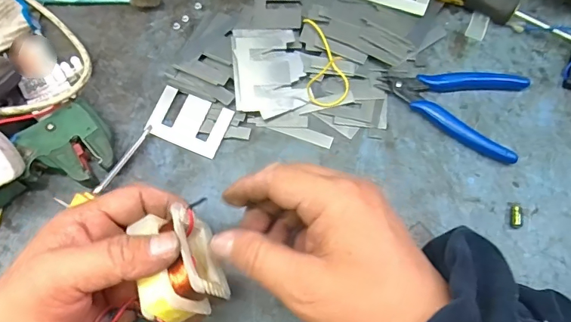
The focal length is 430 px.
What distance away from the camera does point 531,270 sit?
1.053 ft

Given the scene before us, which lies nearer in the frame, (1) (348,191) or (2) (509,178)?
(1) (348,191)

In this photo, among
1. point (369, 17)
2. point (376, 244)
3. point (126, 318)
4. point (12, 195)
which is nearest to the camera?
point (376, 244)

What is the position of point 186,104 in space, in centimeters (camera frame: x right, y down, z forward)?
(-8.6, -4.8, 37.2)

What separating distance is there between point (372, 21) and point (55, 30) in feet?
0.975

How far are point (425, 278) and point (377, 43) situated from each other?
0.228m

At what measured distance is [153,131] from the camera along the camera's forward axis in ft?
1.199

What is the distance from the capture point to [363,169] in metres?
0.354

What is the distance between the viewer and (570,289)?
31.6 centimetres

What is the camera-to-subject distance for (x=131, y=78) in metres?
0.388

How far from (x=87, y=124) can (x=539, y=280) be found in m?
0.366

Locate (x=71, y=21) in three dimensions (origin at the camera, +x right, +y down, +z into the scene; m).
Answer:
(-0.205, -0.134, 0.414)

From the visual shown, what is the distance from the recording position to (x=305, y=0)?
0.412 meters

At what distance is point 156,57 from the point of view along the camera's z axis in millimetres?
396

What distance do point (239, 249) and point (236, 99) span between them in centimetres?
15.7

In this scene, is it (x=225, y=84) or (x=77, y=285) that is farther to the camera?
(x=225, y=84)

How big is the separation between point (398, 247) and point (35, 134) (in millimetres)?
295

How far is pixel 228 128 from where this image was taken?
1.189ft

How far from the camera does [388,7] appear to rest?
0.398 m

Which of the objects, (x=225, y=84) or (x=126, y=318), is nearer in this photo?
(x=126, y=318)

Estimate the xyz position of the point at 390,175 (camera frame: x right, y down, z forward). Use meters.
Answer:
(0.085, 0.012, 0.352)

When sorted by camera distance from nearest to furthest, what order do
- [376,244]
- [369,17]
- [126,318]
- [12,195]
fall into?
[376,244] → [126,318] → [12,195] → [369,17]

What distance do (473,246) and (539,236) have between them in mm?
124
